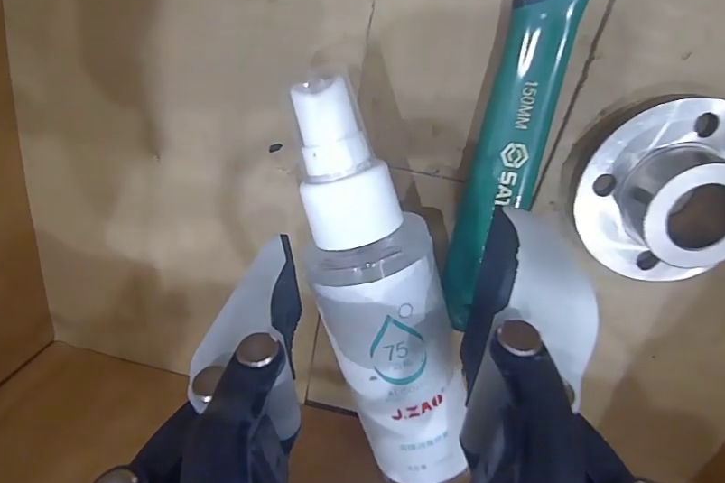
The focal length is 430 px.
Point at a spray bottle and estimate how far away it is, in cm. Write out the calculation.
Position in the image: (369, 265)
Edge pixels: (316, 300), (434, 261)
Apparent size = √((434 - 316)² + (300 - 261)²) = 124 px
Real size ≈ 3.3 cm
Depth = focal length × real size / apparent size = 430 × 3.3 / 124 = 11.4 cm
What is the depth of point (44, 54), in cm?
13.2
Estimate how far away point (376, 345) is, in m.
0.118
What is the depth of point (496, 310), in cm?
9.7
